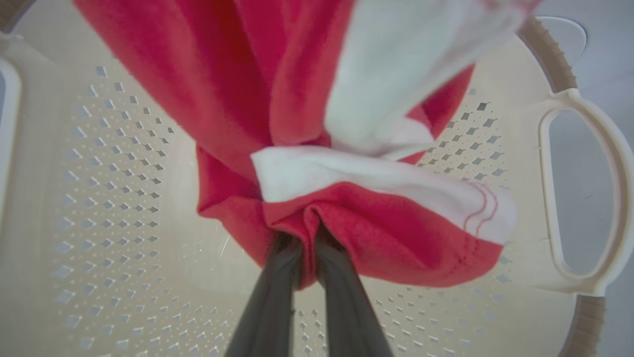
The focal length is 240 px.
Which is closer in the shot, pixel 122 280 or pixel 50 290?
pixel 50 290

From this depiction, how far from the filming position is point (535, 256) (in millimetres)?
131

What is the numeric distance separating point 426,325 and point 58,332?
8.33 inches

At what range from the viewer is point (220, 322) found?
17.4 cm

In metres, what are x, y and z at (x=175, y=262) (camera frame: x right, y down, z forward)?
(-0.105, 0.054, 0.177)

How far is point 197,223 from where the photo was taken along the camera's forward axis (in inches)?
7.28

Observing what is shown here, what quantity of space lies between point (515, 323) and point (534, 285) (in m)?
0.02

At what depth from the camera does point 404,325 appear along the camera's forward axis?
177 mm

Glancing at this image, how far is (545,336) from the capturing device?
0.386 ft

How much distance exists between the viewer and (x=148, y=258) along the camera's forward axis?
0.17m

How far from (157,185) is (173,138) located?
0.04 m

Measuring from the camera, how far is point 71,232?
0.403 feet

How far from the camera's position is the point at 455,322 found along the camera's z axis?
0.513 feet

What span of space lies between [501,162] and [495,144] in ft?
0.04

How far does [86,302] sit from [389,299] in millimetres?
197

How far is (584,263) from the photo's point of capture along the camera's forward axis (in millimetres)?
113

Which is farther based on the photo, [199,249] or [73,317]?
[199,249]

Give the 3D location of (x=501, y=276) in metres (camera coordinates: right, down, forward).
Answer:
(0.113, 0.054, 0.144)

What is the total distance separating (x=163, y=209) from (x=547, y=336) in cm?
24.7

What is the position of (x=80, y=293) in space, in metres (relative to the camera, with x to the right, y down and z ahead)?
(-0.126, 0.056, 0.122)

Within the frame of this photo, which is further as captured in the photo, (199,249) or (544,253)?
(199,249)
